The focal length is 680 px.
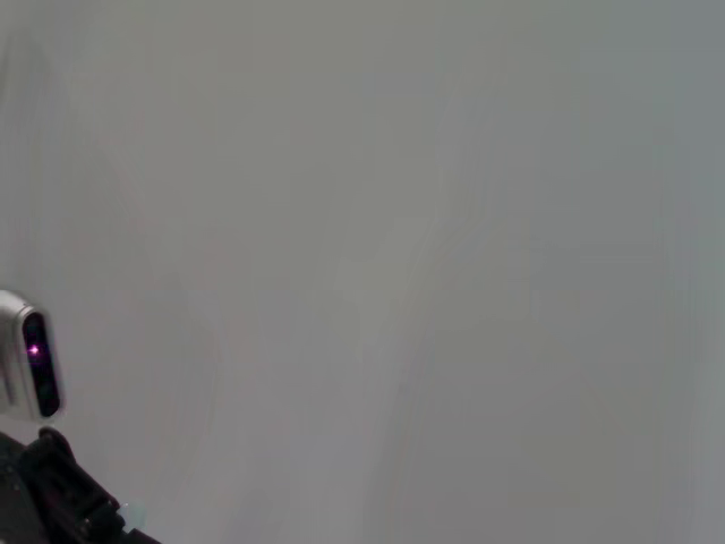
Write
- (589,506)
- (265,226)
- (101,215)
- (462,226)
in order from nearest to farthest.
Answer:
(589,506), (462,226), (265,226), (101,215)

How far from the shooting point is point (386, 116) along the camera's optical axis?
0.78 meters

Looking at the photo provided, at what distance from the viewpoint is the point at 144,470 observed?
34.27 inches

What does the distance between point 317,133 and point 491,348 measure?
37.5 centimetres

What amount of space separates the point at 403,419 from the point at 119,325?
532mm

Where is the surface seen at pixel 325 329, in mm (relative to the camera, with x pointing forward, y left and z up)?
(750, 49, -61)

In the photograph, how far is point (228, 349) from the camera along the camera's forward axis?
83.9 centimetres

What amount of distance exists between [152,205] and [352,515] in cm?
59.0

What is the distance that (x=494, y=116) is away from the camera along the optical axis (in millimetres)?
698

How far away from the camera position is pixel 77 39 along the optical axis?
131.4 cm

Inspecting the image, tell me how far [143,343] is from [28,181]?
0.55 meters

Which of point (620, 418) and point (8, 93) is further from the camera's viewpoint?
point (8, 93)

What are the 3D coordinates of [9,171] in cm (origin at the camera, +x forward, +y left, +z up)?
(135.7, 70.6, 20.0)

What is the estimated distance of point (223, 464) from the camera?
0.79m

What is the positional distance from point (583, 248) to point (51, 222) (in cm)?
96.6

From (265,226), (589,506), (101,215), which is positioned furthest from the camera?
(101,215)

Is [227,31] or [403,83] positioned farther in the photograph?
[227,31]

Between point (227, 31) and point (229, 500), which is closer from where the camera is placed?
point (229, 500)

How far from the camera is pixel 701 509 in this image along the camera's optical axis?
48.8 centimetres

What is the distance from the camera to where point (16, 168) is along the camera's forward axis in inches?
52.84

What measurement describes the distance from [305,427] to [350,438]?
0.207ft

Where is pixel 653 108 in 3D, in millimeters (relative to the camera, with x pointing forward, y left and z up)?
(603, -246, 144)

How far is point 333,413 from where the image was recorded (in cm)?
70.9
